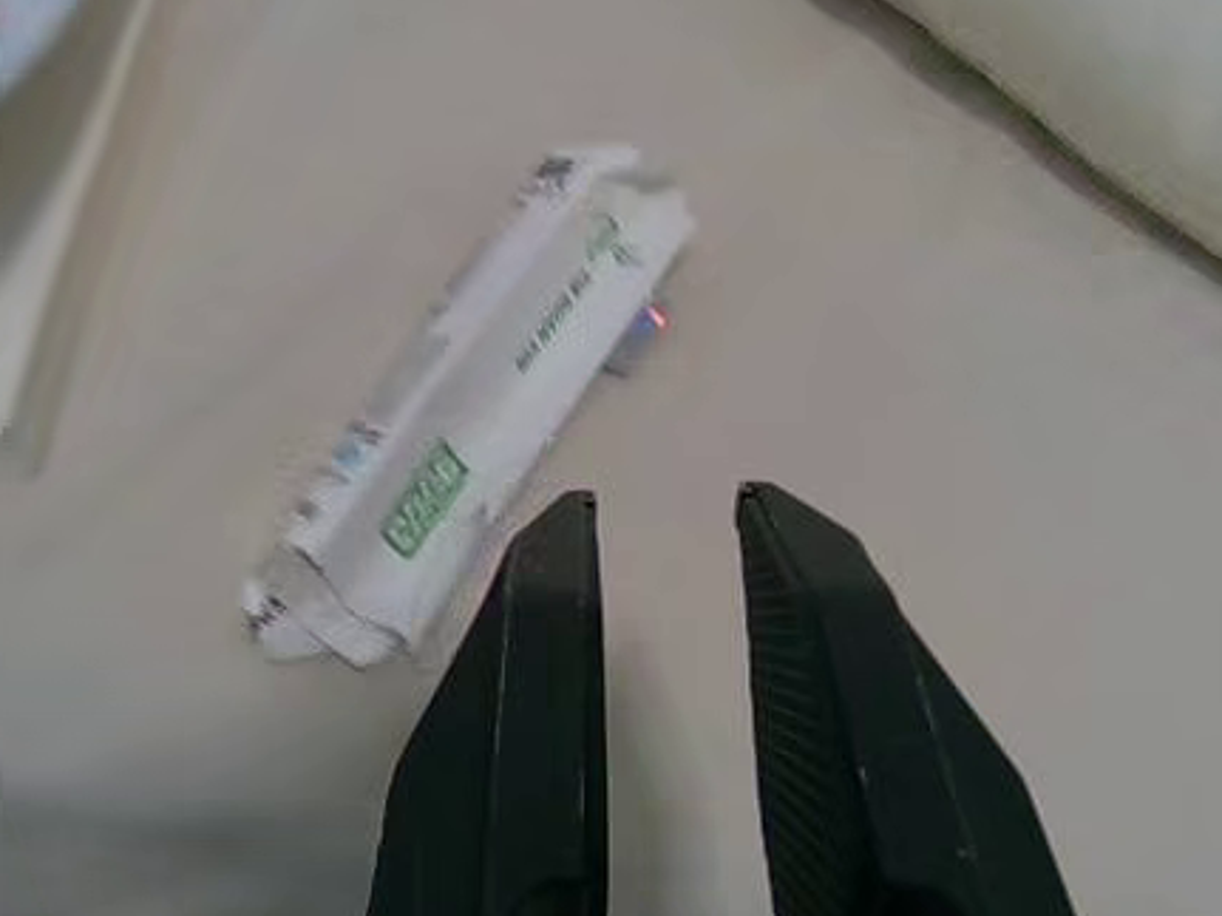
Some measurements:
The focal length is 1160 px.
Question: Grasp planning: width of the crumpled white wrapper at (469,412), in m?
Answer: 0.03m

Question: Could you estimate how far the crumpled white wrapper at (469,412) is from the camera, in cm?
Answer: 22cm

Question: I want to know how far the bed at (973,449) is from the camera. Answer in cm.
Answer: 25cm

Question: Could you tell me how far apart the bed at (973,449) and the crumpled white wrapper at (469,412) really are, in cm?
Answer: 11cm

